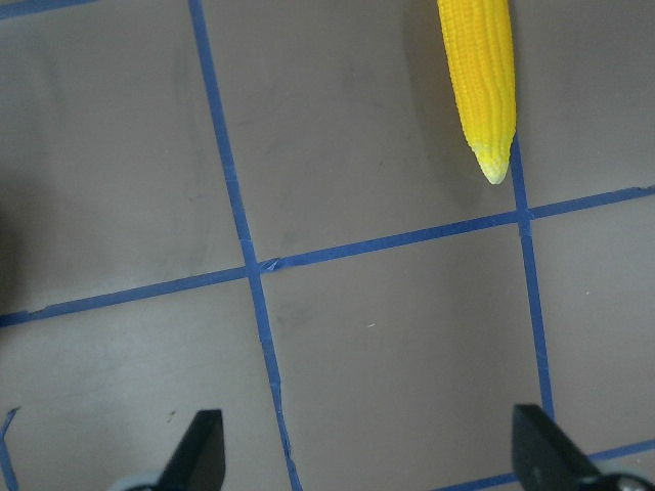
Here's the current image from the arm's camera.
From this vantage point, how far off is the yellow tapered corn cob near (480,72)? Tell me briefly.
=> I'd estimate 0.353 m.
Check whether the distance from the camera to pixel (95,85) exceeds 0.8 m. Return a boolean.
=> false
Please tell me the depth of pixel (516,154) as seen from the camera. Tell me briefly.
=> Somewhere near 0.405 m.
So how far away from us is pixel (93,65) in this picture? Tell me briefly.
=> It's 0.375 m away.
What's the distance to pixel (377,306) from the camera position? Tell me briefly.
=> About 0.416 m from the camera.
